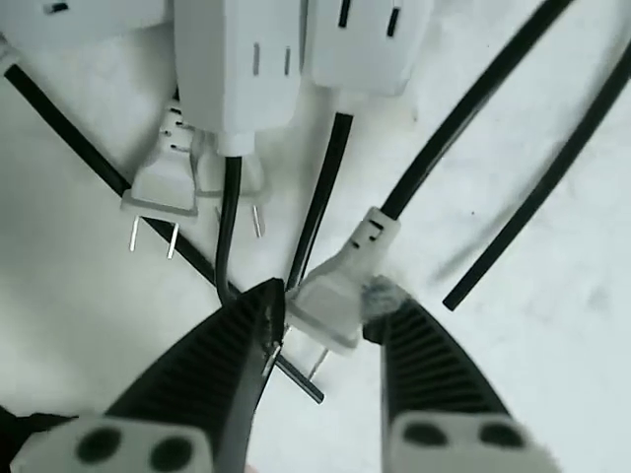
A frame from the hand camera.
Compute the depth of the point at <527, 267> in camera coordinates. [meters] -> 0.163 m
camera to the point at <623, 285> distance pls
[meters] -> 0.164 m
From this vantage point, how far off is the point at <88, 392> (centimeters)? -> 20.6 cm
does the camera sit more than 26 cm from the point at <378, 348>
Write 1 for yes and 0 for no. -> 0
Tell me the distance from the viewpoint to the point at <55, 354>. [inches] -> 7.7 in
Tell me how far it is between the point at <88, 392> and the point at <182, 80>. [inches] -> 6.4 in
